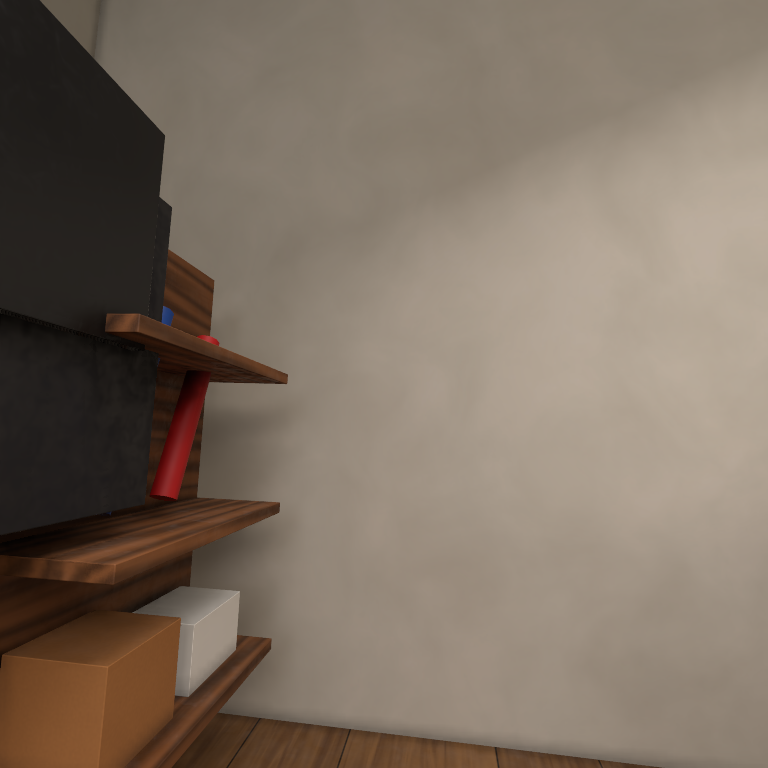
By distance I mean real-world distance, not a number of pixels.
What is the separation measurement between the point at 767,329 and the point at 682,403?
326 mm

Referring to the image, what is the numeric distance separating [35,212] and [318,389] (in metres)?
1.018

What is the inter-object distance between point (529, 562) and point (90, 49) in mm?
2383

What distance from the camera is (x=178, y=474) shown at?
1000mm

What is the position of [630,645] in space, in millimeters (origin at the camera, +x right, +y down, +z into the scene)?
(694, 736, 1338)

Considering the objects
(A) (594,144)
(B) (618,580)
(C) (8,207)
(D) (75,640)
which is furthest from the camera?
(A) (594,144)

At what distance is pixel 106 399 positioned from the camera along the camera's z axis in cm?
73.5

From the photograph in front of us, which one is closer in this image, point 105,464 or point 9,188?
point 9,188

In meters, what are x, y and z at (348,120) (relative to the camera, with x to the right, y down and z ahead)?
(-0.122, -0.909, 1.638)

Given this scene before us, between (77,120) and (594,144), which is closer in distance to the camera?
(77,120)

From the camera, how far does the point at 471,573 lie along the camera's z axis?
1.415m

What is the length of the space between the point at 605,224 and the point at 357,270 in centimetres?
79.3

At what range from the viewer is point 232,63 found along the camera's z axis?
1.725m

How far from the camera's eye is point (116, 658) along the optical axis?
0.735 metres

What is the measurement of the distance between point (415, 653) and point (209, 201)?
1628 millimetres

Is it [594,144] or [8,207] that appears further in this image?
[594,144]

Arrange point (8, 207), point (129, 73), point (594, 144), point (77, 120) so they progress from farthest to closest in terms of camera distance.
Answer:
point (129, 73) > point (594, 144) > point (77, 120) > point (8, 207)

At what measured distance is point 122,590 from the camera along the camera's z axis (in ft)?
3.350

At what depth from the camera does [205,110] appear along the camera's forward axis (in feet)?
5.634

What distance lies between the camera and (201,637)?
1.003 metres

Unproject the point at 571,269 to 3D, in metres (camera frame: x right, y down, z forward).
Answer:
(0.584, -0.357, 1.480)

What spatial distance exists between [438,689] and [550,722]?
0.321 metres

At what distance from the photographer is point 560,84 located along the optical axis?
1.554 m
